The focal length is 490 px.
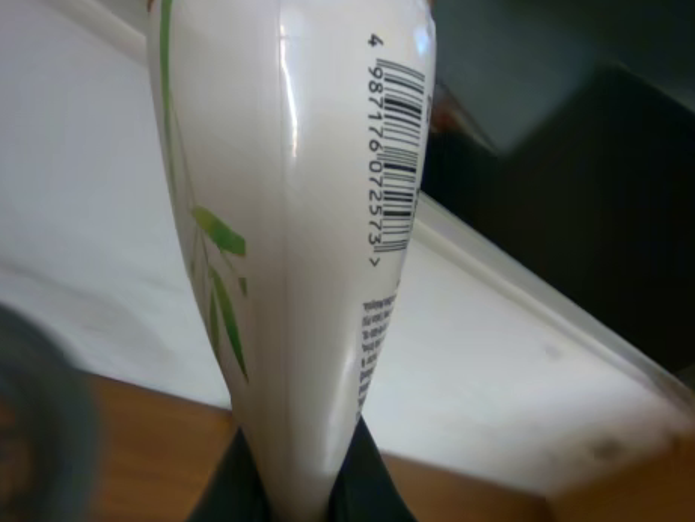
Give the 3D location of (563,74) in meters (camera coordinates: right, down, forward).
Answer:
(0.615, -0.535, 1.453)

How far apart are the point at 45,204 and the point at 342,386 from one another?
41.8 cm

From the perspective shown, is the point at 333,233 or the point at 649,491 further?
the point at 649,491

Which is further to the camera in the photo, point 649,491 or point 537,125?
point 537,125

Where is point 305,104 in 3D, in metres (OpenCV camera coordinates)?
(-0.006, -0.020, 0.063)

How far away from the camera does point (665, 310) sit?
3.509ft

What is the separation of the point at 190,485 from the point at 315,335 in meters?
0.577

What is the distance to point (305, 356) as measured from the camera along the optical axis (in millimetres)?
64

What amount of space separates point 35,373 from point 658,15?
1.618 metres

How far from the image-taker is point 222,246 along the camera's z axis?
65mm

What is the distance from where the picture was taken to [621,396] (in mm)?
884

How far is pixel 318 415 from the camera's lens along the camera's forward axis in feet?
0.213

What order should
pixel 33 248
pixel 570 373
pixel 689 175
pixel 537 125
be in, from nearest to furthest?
pixel 33 248
pixel 570 373
pixel 689 175
pixel 537 125

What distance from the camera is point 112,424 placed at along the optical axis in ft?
1.735

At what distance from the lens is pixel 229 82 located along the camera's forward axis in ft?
0.203

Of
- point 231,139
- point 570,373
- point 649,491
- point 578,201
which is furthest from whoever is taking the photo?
point 578,201

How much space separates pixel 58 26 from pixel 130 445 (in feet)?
1.406

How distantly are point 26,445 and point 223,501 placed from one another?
0.724ft

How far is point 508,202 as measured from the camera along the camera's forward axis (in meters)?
1.443

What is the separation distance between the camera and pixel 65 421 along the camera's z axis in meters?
0.215

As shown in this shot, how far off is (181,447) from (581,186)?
116.1 cm

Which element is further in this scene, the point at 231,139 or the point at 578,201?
the point at 578,201

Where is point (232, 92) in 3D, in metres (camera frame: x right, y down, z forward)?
(-0.015, -0.022, 0.062)
